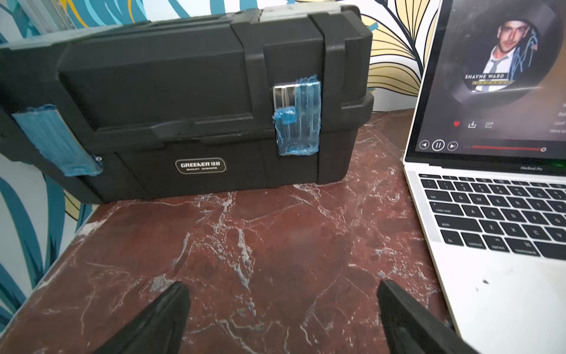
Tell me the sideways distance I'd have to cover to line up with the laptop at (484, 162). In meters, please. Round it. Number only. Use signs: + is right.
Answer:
0.27
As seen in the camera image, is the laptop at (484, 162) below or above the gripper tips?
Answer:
above
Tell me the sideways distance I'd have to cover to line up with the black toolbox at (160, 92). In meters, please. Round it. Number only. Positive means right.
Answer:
-0.12
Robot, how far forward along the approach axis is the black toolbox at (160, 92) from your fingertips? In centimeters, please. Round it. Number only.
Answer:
14
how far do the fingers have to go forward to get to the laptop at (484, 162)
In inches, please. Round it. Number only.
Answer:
7
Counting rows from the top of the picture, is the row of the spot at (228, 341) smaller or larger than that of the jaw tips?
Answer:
larger
